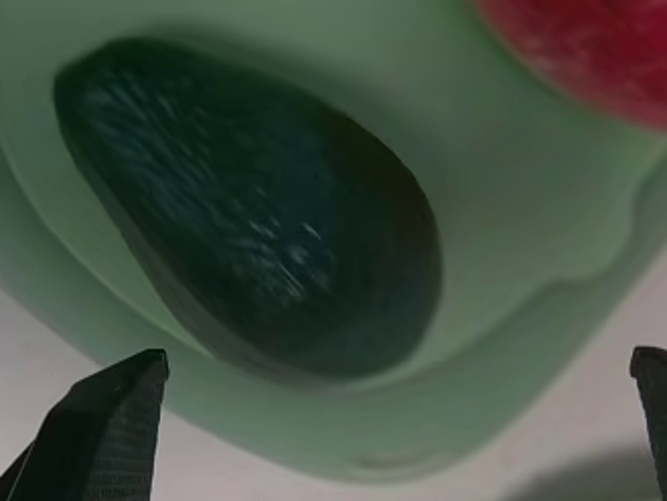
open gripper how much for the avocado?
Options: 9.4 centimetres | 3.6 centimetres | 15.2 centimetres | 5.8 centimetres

5.8 centimetres

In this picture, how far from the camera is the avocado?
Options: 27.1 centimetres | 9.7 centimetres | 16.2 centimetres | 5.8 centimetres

16.2 centimetres

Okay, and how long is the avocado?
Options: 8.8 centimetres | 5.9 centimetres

8.8 centimetres

